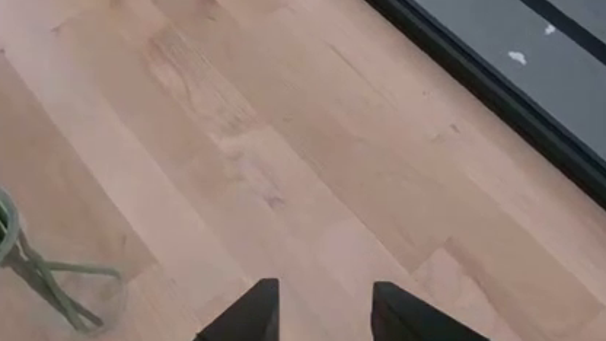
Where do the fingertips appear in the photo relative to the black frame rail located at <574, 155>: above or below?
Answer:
below
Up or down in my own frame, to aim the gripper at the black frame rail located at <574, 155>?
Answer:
down
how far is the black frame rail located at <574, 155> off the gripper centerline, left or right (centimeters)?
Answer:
22 centimetres to the right
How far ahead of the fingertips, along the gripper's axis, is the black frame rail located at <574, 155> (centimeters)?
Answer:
28 centimetres
